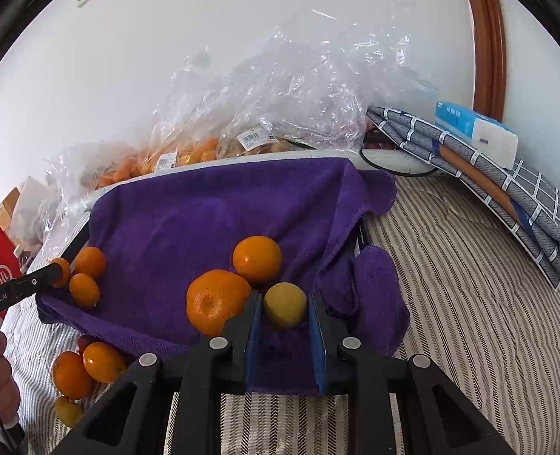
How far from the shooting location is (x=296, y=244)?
182 millimetres

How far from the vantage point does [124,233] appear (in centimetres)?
24.6

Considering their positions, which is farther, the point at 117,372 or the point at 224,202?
the point at 224,202

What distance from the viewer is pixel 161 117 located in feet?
1.212

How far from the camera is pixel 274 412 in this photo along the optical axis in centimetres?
9.9

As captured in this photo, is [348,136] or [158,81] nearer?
[348,136]

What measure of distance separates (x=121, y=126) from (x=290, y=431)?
1.860 feet

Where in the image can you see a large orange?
(216,302)

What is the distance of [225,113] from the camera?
1.144 feet

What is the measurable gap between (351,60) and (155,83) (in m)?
0.358

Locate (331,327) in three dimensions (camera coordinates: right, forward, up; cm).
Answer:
(2.0, 8.5, -4.0)

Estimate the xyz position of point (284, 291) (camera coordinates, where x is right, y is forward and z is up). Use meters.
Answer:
(0.002, 0.114, -0.032)

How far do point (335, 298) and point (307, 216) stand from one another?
0.280 feet

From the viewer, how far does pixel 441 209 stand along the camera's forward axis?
20.6 cm

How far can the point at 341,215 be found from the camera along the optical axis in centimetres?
17.8

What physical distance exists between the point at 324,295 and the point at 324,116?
0.735 feet

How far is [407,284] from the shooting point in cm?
14.9

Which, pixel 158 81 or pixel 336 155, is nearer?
pixel 336 155

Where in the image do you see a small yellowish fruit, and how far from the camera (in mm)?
(284, 306), 109 mm
